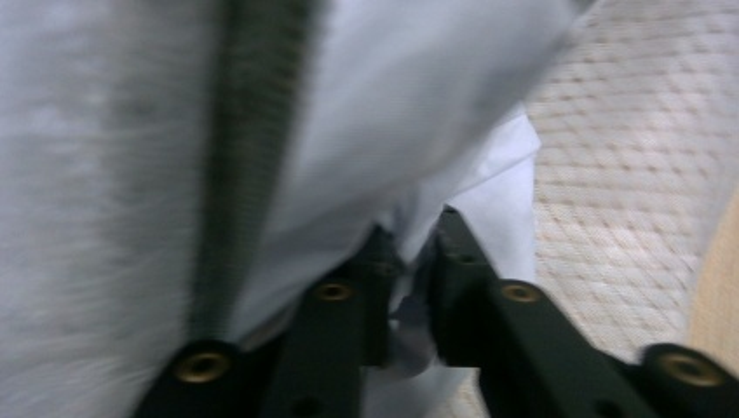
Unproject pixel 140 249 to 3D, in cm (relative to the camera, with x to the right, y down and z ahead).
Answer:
(-4.7, 0.8, 7.7)

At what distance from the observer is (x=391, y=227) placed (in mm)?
92

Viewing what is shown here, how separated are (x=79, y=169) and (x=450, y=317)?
0.07 meters

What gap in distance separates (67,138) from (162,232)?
0.02m

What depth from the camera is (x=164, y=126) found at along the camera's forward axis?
71 mm

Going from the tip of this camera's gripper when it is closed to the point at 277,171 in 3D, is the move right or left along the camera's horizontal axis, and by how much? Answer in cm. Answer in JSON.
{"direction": "left", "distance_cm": 2.7}

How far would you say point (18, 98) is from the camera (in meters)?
0.06

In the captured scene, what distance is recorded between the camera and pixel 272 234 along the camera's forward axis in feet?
0.26

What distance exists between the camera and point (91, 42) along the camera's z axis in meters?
0.06

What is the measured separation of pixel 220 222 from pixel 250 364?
0.03 meters

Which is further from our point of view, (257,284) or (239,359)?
(257,284)

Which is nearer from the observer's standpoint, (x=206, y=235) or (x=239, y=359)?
(x=239, y=359)

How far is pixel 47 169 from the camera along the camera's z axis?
0.07 metres

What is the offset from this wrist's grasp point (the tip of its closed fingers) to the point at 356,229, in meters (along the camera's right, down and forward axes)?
(-0.013, -0.003, -0.026)

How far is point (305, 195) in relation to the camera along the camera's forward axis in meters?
0.08

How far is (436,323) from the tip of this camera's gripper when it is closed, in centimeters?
4.2

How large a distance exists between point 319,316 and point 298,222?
24 mm

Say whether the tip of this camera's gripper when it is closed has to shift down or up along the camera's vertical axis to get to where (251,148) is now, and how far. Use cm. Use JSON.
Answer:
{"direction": "up", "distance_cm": 1.9}

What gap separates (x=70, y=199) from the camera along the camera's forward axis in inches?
2.75

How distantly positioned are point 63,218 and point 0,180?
1.1cm

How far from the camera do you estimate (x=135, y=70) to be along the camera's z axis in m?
0.07

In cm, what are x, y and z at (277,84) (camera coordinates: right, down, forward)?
(-1.7, -2.3, 6.9)

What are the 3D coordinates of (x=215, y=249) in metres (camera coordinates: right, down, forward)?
(-0.033, 0.009, 0.081)
